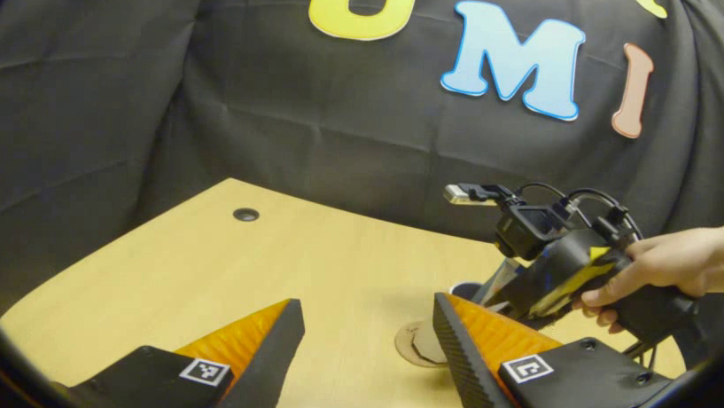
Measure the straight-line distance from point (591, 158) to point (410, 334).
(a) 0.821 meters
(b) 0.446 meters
(a)
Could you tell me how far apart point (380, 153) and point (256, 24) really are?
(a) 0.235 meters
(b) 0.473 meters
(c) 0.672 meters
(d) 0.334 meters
(c)
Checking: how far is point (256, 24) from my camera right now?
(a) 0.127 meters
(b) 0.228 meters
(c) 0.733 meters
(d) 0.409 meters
(c)
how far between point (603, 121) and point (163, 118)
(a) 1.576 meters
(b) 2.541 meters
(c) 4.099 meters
(a)
